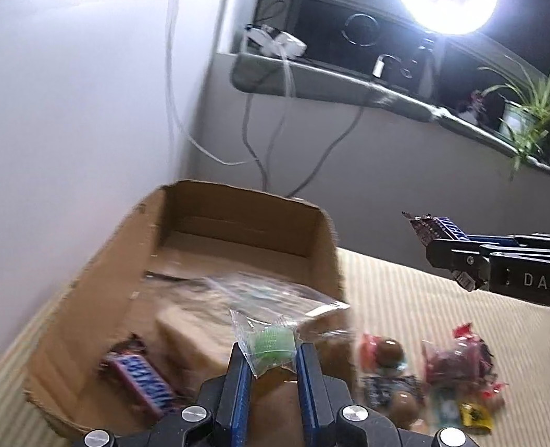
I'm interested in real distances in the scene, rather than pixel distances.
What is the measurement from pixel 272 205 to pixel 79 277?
0.673 ft

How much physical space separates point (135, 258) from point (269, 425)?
175mm

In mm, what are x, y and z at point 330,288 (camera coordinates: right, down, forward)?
(44, 51, 247)

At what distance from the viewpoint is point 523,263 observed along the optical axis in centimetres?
10.7

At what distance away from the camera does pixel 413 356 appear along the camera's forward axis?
0.260 meters

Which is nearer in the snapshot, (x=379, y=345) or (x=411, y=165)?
(x=379, y=345)

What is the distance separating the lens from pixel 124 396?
6.70 inches

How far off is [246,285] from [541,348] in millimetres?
405

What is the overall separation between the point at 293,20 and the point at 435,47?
62.5cm

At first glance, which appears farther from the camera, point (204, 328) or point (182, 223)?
point (182, 223)

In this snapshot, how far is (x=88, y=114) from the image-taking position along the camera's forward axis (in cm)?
26.7

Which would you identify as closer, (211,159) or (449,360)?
(449,360)

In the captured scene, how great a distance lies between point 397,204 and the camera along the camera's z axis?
2.285 ft

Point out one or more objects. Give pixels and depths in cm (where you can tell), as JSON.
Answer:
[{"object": "open cardboard box", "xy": [317, 232], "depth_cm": 33.0}, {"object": "wrapped bread loaf", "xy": [197, 325], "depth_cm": 17.1}, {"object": "striped cloth", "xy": [437, 320], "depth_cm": 30.9}, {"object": "green candy", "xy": [273, 344]}, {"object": "plant", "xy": [525, 117], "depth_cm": 56.6}]

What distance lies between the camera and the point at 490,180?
2.085ft

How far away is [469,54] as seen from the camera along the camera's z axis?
1.114 metres

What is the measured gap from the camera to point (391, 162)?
0.655 metres

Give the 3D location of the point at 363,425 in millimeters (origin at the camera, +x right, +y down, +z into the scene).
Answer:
(22, 49, 65)
